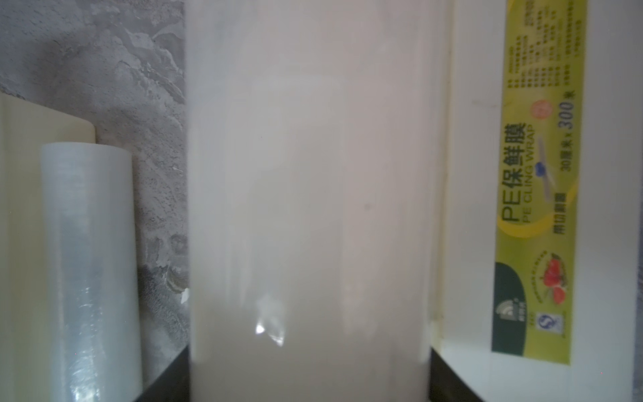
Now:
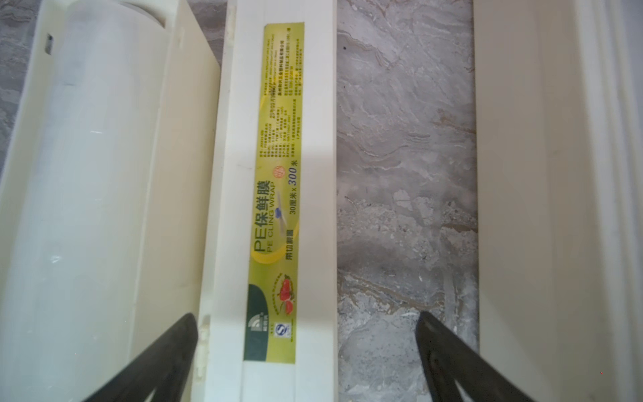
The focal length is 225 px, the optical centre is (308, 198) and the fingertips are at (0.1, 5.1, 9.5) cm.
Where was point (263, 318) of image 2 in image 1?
[519, 305]
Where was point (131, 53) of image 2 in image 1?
out of view
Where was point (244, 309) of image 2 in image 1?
[490, 291]
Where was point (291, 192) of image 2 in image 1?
[564, 140]
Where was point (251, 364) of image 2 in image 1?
[502, 357]
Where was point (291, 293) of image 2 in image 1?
[562, 278]
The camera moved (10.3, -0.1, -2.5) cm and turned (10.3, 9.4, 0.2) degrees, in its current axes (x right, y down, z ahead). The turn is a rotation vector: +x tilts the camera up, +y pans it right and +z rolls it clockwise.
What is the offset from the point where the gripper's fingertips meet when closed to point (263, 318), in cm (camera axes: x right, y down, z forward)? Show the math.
In image 1: (519, 305)
Lens distortion: small
Corrected for the turn = (519, 305) rotated by (-10.3, -9.4, -0.2) degrees = (475, 340)
Disparity in x = 475 − 263 = 212 px
Pixels from centre = 475 − 308 = 167 px
Depth = (focal length × move right − pixels from centre × move ahead) / disparity = (225 × 10.3 − 167 × (-2.5)) / 212 = (2317.5 − (-417.5)) / 212 = 2735 / 212 = 12.9 cm
Right of the camera ≈ -2.6 cm
Down from the camera ≈ 6.4 cm
From the fingertips = (right, down, depth) − fingertips = (-2.6, 6.4, 12.9) − (0.1, 5.1, 9.5) = (-2.7, 1.3, 3.4) cm
Between the fingers? no
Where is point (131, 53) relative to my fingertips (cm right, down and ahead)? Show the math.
In image 1: out of view, so can't triangulate
Depth by eye ≈ 12.3 cm
Right of the camera ≈ -9.7 cm
Down from the camera ≈ -7.4 cm
From the fingertips = (right, down, depth) − fingertips = (-9.7, -7.4, 12.3) − (0.1, 5.1, 9.5) = (-9.8, -12.5, 2.8) cm
Between the fingers? no
